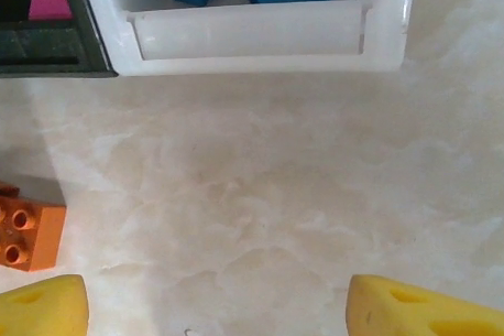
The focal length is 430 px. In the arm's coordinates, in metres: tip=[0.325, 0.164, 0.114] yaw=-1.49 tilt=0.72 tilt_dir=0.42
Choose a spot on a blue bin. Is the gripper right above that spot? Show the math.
Blue bin: pixel (248, 42)
Where the gripper would land: (282, 261)
Error right in the picture ≈ -0.005 m
Error up in the picture ≈ 0.087 m
Picture right, in the arm's axes = (cos(yaw), sin(yaw)) = (cos(-1.49), sin(-1.49)) = (0.081, -0.997)
Picture up, in the arm's axes = (-sin(yaw), cos(yaw)) = (0.997, 0.081)
Move = error right × picture right + error up × picture up = -0.005 × (0.081, -0.997) + 0.087 × (0.997, 0.081) = (0.086, 0.012) m
New position = tip + move = (0.325, 0.164) + (0.086, 0.012) = (0.411, 0.176) m
Distance to move = √(0.086² + 0.012²) = 0.087 m
Lined up (within 0.02 m)? 0.087 ≥ 0.02, so no
